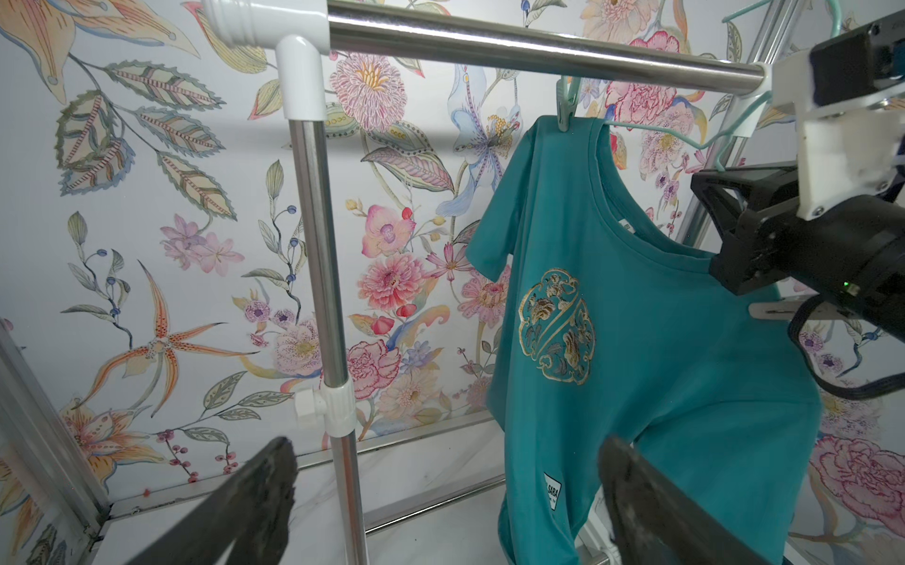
Suppose a fan blew on the pole near column 309, row 142 from the side that faces away from the centre of the picture. Which way would it get pushed, left or right?
right

From the camera's perspective, if the gripper moves sideways to knock the pole near column 309, row 142 aside, is the gripper side closest to the pole near column 309, row 142 its right or left?
left

